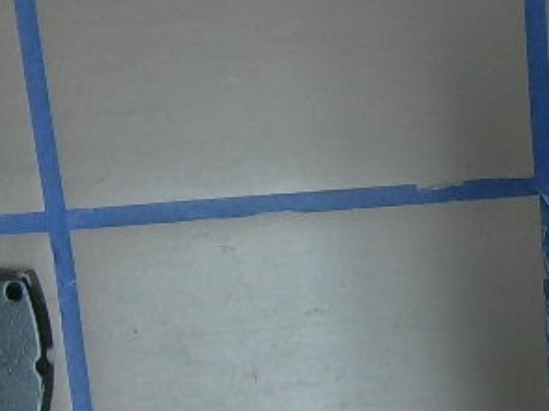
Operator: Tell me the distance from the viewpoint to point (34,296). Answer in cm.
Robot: 44.7 centimetres.
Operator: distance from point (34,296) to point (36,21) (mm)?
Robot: 133 millimetres.
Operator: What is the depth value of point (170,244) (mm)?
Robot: 435 millimetres.
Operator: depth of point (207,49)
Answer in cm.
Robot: 42.1 centimetres.
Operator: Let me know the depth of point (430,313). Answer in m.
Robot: 0.419 metres.
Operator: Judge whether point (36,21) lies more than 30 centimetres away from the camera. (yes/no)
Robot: Yes.
